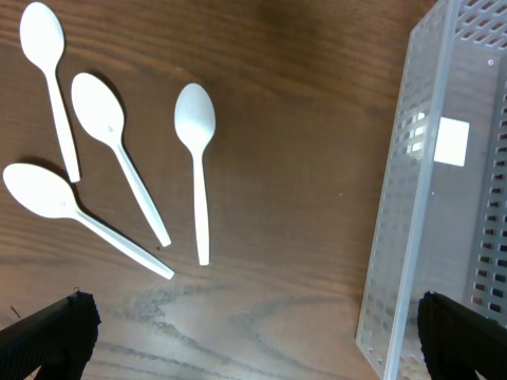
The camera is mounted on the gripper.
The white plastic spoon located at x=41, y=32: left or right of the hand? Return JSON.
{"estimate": "left"}
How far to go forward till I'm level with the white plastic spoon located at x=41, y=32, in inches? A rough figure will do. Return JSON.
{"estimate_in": 11}
